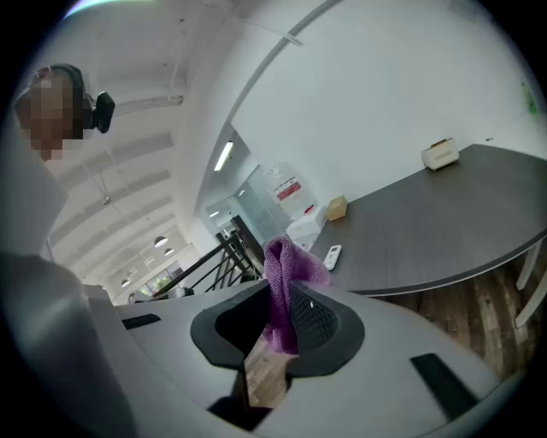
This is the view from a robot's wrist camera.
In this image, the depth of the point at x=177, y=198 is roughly 3157 mm.
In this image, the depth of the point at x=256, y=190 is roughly 3729 mm.
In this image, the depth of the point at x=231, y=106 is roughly 1010 mm.
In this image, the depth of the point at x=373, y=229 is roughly 473 mm.
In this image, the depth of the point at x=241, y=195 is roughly 4215 mm.
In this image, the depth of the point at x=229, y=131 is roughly 1323 mm.
